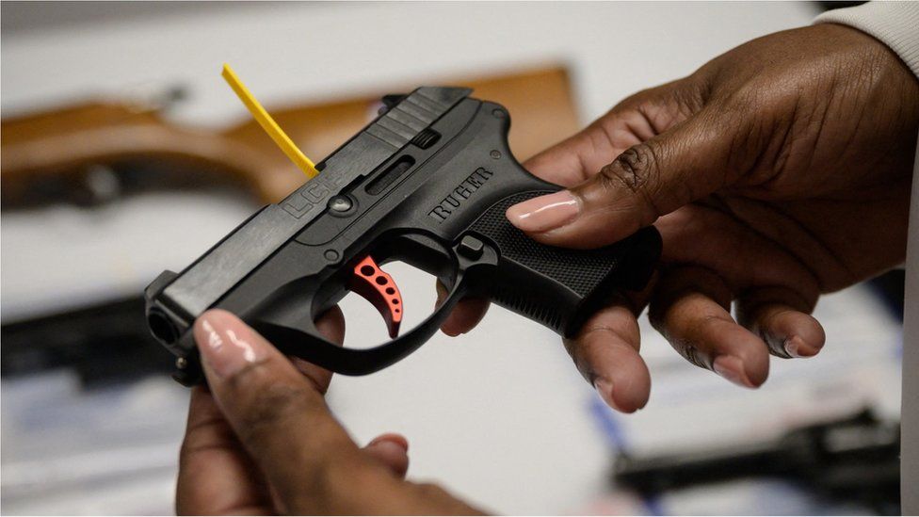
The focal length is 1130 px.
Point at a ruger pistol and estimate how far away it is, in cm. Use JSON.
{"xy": [409, 219], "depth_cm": 34.3}
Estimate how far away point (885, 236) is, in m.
0.414
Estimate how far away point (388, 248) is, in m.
0.346
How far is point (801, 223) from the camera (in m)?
0.411
